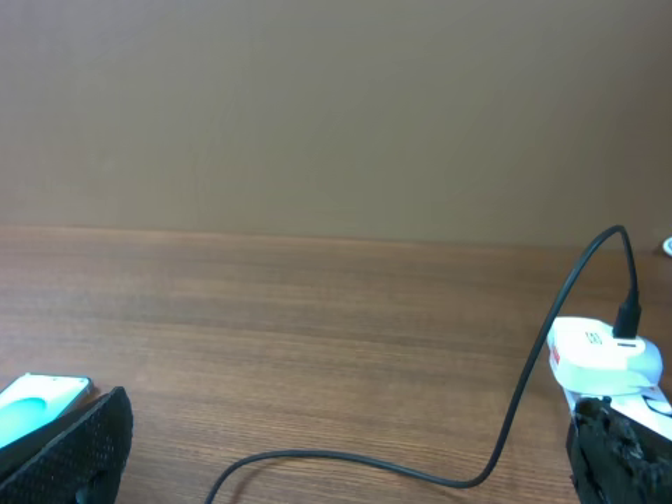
From where the camera sits, does the spot at pixel <228, 290> lie nearer than the spot at pixel <101, 455>?
Options: Yes | No
No
From where the camera sits, does the spot at pixel <444, 34> lie nearer than the spot at pixel <305, 353>?
Options: No | Yes
No
From where the camera sits, does the spot at pixel <545, 38> lie nearer than the spot at pixel <39, 401>?
Options: Yes | No
No
how far between the spot at pixel <39, 401> and the spot at pixel <444, 34>
Options: 26.5 cm | 13.0 cm | 6.3 cm | 54.2 cm
54.2 cm
Determine whether the spot at pixel <423, 322> is positioned at a distance of less than 23 cm from the camera.
Options: No | Yes
No
Can you measure the spot at pixel <423, 322> to the spot at pixel <228, 290>?
Options: 22.5 cm | 45.9 cm
22.5 cm
